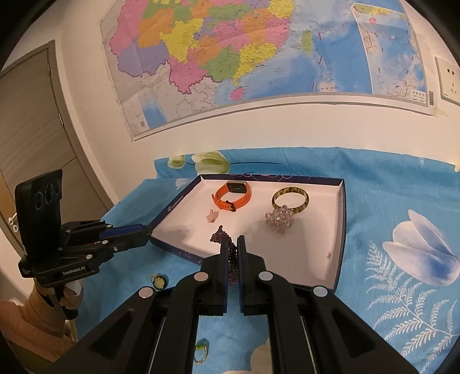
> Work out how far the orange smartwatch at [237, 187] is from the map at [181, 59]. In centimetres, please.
Around 34.8 centimetres
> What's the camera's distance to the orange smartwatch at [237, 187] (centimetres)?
Around 33.3 centimetres
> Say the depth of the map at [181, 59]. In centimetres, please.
Around 31.9 centimetres
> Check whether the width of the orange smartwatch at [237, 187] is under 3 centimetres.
No
